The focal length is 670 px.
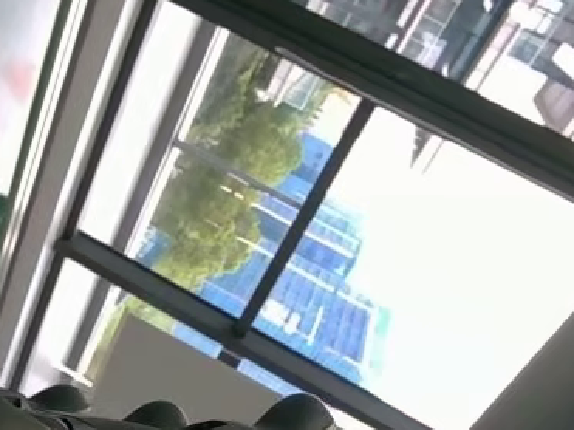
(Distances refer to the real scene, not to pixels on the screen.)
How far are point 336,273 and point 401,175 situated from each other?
0.465 metres

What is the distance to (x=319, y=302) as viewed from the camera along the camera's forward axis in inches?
110.33

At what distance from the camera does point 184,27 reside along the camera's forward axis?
2486 mm

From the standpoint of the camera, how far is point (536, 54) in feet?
7.848

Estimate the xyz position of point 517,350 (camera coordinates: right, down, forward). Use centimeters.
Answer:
(87.5, 53.2, 276.6)

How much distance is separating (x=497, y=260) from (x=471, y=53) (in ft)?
2.519

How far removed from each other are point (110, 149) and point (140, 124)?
6.61 inches

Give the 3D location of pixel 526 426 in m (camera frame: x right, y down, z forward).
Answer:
(0.935, 0.847, 2.822)

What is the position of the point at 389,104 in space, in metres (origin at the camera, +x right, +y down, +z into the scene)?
(0.339, -0.381, 2.451)

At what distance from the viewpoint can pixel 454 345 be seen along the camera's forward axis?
2792 mm

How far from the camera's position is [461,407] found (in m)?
2.891

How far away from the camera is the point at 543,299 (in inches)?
105.48

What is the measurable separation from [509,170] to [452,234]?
0.303 metres

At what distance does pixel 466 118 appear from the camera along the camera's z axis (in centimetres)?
246.6

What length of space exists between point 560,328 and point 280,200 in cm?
113.1

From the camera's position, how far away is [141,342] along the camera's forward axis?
270.1 centimetres

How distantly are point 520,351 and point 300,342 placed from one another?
0.844m

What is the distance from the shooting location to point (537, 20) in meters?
2.355
